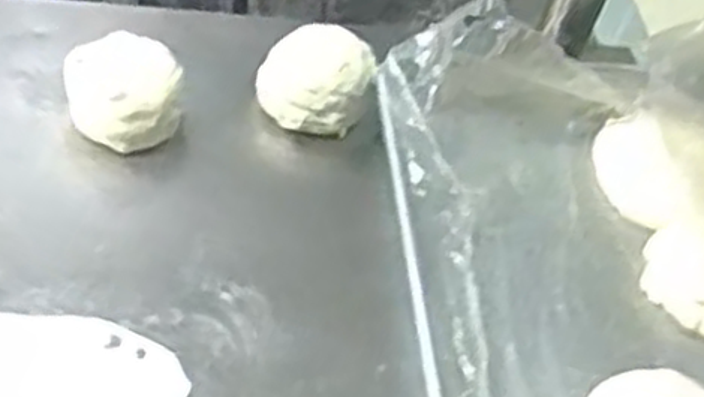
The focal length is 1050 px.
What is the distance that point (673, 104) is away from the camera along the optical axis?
0.759 meters

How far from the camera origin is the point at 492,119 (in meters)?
0.737

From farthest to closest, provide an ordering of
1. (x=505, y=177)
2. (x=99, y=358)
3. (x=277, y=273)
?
(x=505, y=177)
(x=277, y=273)
(x=99, y=358)

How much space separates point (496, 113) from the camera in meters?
0.736

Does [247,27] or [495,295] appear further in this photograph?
[247,27]

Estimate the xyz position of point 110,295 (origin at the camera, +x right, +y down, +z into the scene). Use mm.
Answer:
(-143, 58, 612)

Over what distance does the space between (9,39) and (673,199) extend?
472 millimetres

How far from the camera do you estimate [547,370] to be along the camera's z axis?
2.118 feet

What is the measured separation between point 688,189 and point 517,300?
0.149m

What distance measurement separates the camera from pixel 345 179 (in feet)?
2.353

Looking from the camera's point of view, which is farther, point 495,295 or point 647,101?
point 647,101

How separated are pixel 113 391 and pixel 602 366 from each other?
28.8 cm

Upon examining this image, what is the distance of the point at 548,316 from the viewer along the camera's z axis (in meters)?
0.669

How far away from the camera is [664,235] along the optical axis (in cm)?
71.5

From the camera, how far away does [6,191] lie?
66.8 cm

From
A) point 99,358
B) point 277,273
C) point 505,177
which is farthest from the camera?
point 505,177

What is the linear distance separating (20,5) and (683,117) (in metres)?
0.483

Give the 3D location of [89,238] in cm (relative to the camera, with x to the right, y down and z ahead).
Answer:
(-16.5, 2.6, 64.9)

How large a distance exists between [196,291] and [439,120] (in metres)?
0.202

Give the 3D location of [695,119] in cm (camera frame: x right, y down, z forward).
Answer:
(23.8, -5.6, 76.5)

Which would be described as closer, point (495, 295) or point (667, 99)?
point (495, 295)

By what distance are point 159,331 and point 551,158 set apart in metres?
0.312

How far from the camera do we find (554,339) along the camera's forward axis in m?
0.660
